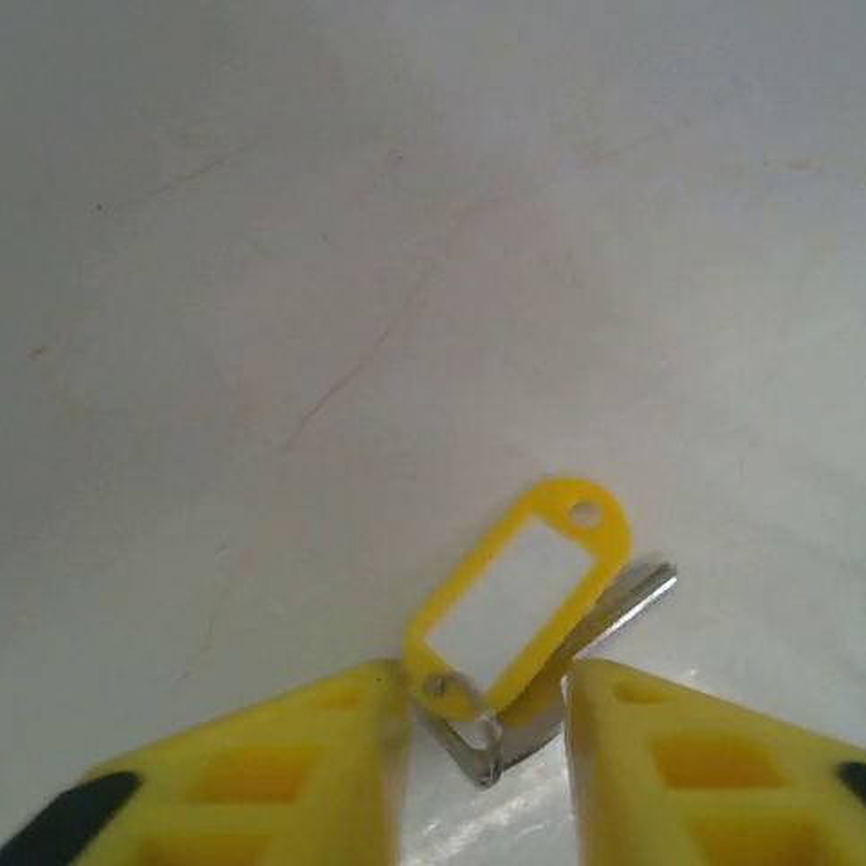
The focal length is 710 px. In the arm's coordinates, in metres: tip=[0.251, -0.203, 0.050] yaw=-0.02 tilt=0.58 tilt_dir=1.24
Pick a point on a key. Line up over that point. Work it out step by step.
Key: at (630, 599)
Going straight down, the gripper lands at: (450, 645)
Offset right in the picture ≈ 0.034 m
Offset up in the picture ≈ 0.007 m
Picture right, in the arm's axes = (cos(yaw), sin(yaw)) = (cos(-0.02), sin(-0.02)) = (1.000, -0.020)
Picture up, in the arm's axes = (-sin(yaw), cos(yaw)) = (0.020, 1.000)
Move = offset right · picture right + offset up · picture up = 0.034 · (1.000, -0.020) + 0.007 · (0.020, 1.000) = (0.034, 0.006) m
Goal = tip + move = (0.251, -0.203) + (0.034, 0.006) = (0.285, -0.197) m
Length of the move = √(0.034² + 0.006²) = 0.035 m
Lined up before the move (within 0.02 m)? 0.035 ≥ 0.02, so no
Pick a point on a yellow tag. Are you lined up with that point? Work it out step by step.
Yellow tag: at (522, 596)
Going straight down, the gripper lands at: (450, 645)
Offset right in the picture ≈ 0.013 m
Offset up in the picture ≈ 0.008 m
Picture right, in the arm's axes = (cos(yaw), sin(yaw)) = (cos(-0.02), sin(-0.02)) = (1.000, -0.020)
Picture up, in the arm's axes = (-sin(yaw), cos(yaw)) = (0.020, 1.000)
Move = offset right · picture right + offset up · picture up = 0.013 · (1.000, -0.020) + 0.008 · (0.020, 1.000) = (0.013, 0.008) m
Goal = tip + move = (0.251, -0.203) + (0.013, 0.008) = (0.264, -0.195) m
Length of the move = √(0.013² + 0.008²) = 0.015 m
Lined up (within 0.02 m)? 0.015 < 0.02, so yes
